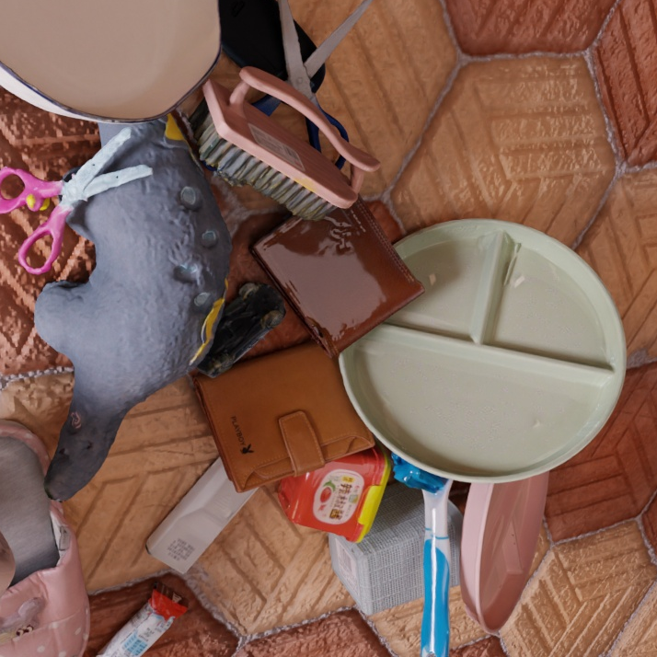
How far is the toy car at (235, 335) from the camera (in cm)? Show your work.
Endpoints: (275, 288), (201, 373)
Physical span ≈ 9.3 cm
Apparent span = √((275 − 201)² + (373 − 288)²) = 113 px
Focal length ≈ 840 px
Distance = focal length × physical span ÷ apparent span = 840 × 9.3 ÷ 113 = 69.1 cm
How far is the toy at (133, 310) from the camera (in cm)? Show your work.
Endpoints: (185, 138), (50, 496)
Physical span ≈ 27.7 cm
Apparent span = √((185 − 50)² + (496 − 138)²) = 383 px
Distance = focal length × physical span ÷ apparent span = 840 × 27.7 ÷ 383 = 60.8 cm
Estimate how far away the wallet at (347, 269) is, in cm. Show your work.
Endpoints: (291, 217), (371, 330)
Physical span ≈ 11.4 cm
Apparent span = √((371 − 291)² + (330 − 217)²) = 138 px
Distance = focal length × physical span ÷ apparent span = 840 × 11.4 ÷ 138 = 69.4 cm
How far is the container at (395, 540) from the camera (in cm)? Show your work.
Endpoints: (329, 547), (460, 547)
Physical span ≈ 12.8 cm
Apparent span = 460 − 329 = 131 px
Distance = focal length × physical span ÷ apparent span = 840 × 12.8 ÷ 131 = 82.1 cm
